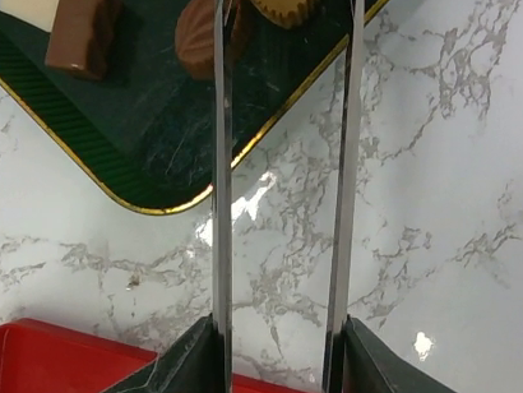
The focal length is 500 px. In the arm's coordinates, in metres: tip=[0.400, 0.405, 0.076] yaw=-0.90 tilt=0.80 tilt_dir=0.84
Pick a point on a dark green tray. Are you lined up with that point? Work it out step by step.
Dark green tray: at (138, 128)
Spot straight below the gripper: (303, 299)
Gap right in the image ~ -0.070 m
Gap up in the image ~ 0.072 m
Image right, in the arm's axes = (cos(yaw), sin(yaw)) = (cos(-0.90), sin(-0.90)) = (0.622, -0.783)
Image up, in the arm's axes = (-sin(yaw), cos(yaw)) = (0.783, 0.622)
Move = gap right * image right + gap up * image up = -0.070 * (0.622, -0.783) + 0.072 * (0.783, 0.622) = (0.013, 0.100) m
Target = tip + move = (0.400, 0.405) + (0.013, 0.100) = (0.413, 0.505) m
Length of the move = sqrt(0.013**2 + 0.100**2) = 0.101 m
Lined up (within 0.02 m)? 0.101 >= 0.02, so no
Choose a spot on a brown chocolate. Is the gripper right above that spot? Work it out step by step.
Brown chocolate: at (87, 13)
Spot straight below the gripper: (303, 299)
Gap right in the image ~ -0.079 m
Gap up in the image ~ 0.111 m
Image right, in the arm's axes = (cos(yaw), sin(yaw)) = (cos(-0.90), sin(-0.90)) = (0.622, -0.783)
Image up, in the arm's axes = (-sin(yaw), cos(yaw)) = (0.783, 0.622)
Move = gap right * image right + gap up * image up = -0.079 * (0.622, -0.783) + 0.111 * (0.783, 0.622) = (0.038, 0.131) m
Target = tip + move = (0.400, 0.405) + (0.038, 0.131) = (0.438, 0.536) m
Length of the move = sqrt(0.038**2 + 0.131**2) = 0.136 m
Lined up (within 0.02 m)? 0.136 >= 0.02, so no
